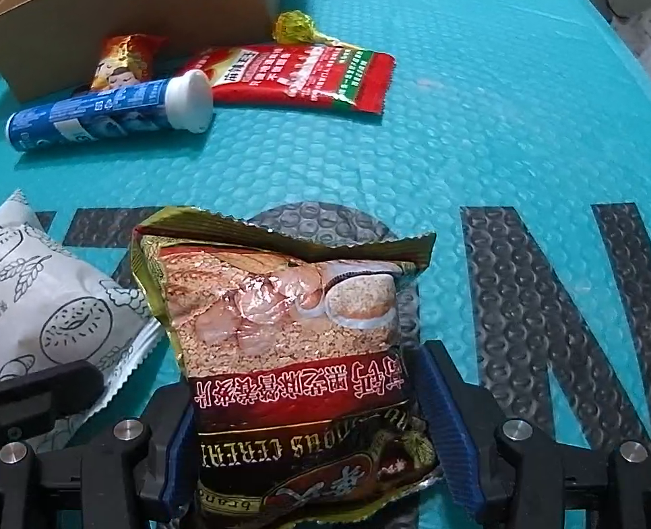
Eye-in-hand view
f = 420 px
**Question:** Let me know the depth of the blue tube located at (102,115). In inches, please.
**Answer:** 7in

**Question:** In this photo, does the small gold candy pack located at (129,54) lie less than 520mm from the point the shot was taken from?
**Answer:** Yes

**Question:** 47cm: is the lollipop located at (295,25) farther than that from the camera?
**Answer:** No

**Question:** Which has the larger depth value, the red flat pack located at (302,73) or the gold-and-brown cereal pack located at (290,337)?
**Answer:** The red flat pack

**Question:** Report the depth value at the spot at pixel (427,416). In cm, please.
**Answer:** 10cm

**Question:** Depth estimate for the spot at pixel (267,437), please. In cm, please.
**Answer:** 8cm

